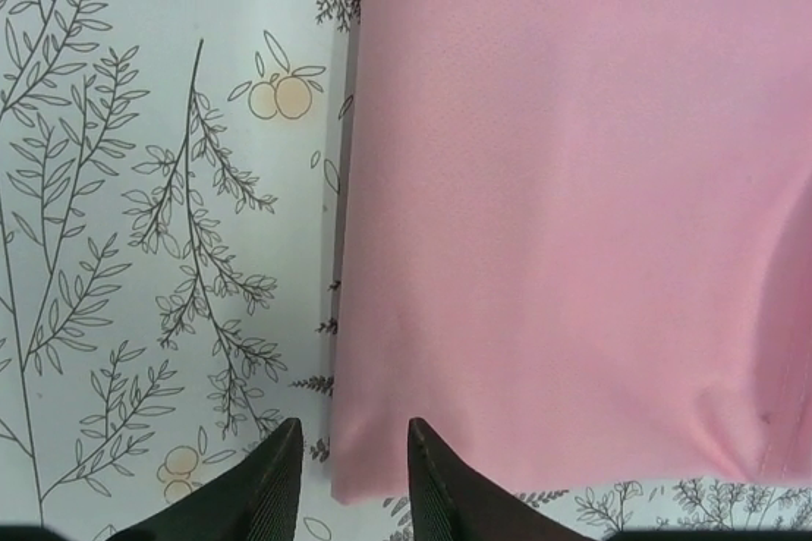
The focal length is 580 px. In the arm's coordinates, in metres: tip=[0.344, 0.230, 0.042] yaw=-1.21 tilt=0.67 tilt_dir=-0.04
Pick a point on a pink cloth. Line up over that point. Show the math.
Pink cloth: pixel (584, 286)
Spot straight below the gripper: (329, 398)
Error right in the image: about 0.080 m
Error up in the image: about 0.031 m
Image right, in the arm's axes = (cos(yaw), sin(yaw)) = (cos(-1.21), sin(-1.21)) = (0.353, -0.936)
Image up, in the arm's axes = (-sin(yaw), cos(yaw)) = (0.936, 0.353)
Move = error right * image right + error up * image up = 0.080 * (0.353, -0.936) + 0.031 * (0.936, 0.353) = (0.057, -0.064) m
Target = tip + move = (0.344, 0.230) + (0.057, -0.064) = (0.401, 0.166) m
Distance to move = sqrt(0.057^2 + (-0.064)^2) = 0.086 m
Lined up to begin with (within 0.02 m)? 0.086 >= 0.02, so no
